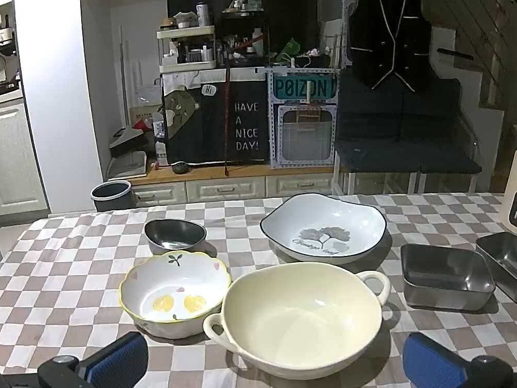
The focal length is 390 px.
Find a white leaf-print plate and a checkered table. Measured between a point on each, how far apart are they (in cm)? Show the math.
White leaf-print plate: at (322, 227), depth ≈ 68.9 cm
Checkered table: at (59, 282), depth ≈ 55.5 cm
Difference across the image ≈ 44.5 cm
Depth difference = 68.9 − 55.5 = 13.4 cm
Straight-line distance = √(difference across the image² + depth difference²) = √(44.5² + 13.4²) = 46.5 cm
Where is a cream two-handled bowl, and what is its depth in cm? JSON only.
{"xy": [303, 318], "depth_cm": 49.3}
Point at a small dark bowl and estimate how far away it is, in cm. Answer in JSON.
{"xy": [174, 232], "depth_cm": 63.1}
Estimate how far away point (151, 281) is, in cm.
53.0
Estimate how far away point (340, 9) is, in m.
1.874
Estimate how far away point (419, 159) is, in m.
1.974
